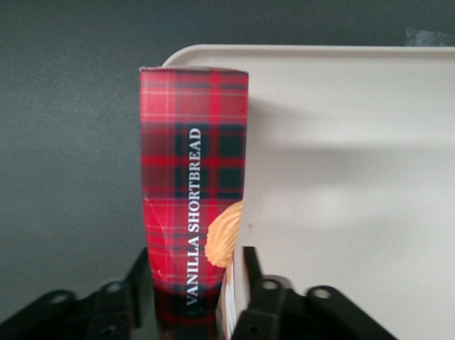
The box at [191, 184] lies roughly 69 millimeters from the fingertips.
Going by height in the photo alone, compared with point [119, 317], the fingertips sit higher.
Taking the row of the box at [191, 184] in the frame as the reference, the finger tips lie below it.
